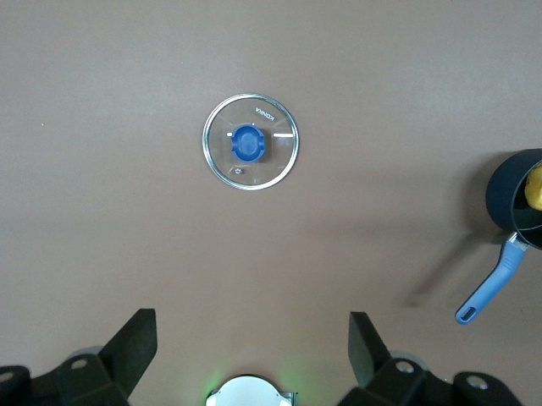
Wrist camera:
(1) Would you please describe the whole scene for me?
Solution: A round clear lid with a blue knob lies on a plain greyish-beige surface. At the right edge, partly out of view, is a dark blue pot with a lighter blue handle and something yellow inside. Black gripper parts and a rounded white object show along the bottom edge.
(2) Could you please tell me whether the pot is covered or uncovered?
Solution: The pot is uncovered.
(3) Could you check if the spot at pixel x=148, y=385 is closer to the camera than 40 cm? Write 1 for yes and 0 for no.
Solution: 0
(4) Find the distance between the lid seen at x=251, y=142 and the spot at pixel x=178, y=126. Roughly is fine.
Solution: 15 cm.
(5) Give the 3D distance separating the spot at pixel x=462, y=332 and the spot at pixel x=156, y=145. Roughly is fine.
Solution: 71 cm.
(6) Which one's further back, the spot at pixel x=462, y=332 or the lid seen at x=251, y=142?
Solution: The spot at pixel x=462, y=332.
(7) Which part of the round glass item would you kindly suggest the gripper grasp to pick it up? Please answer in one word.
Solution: Knob
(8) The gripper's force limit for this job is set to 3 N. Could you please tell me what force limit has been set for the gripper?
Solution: The limit is 3 N.
